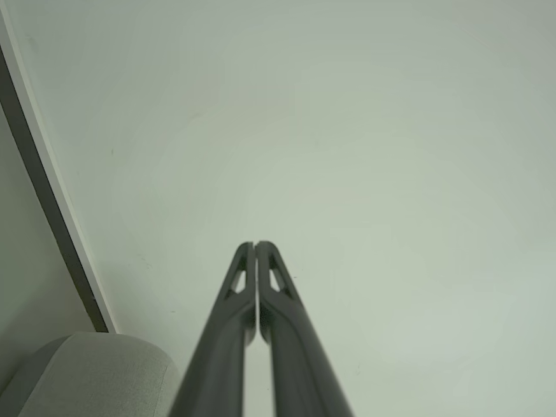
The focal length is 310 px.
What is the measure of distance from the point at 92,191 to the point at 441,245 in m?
0.819

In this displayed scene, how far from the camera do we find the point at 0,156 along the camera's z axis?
1.832 feet

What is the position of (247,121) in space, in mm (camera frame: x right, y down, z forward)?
(-59, -166, 603)

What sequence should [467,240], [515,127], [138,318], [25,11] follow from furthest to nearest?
[138,318] → [467,240] → [515,127] → [25,11]

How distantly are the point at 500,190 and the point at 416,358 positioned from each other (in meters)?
0.583

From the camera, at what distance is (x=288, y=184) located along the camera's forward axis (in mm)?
672

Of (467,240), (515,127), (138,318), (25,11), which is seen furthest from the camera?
(138,318)

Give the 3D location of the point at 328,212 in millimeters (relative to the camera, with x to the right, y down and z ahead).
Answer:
(113, 9, 710)

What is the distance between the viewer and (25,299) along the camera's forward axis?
2.000 feet

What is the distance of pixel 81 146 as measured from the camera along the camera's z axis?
2.002ft

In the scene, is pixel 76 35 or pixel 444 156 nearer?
pixel 76 35

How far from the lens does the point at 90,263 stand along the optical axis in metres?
0.757

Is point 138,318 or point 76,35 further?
point 138,318

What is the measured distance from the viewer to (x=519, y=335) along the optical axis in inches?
36.77

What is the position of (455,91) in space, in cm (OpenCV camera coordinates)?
(32.1, -21.2, 59.7)

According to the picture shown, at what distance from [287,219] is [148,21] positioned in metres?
0.462

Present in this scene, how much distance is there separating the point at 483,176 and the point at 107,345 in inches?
34.25

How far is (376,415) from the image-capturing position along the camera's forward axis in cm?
114.7

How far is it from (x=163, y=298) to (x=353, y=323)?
543mm

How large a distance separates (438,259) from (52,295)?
0.953 metres

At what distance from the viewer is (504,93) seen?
0.602 meters

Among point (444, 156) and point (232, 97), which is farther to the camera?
point (444, 156)

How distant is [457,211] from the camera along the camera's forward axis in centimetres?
72.2
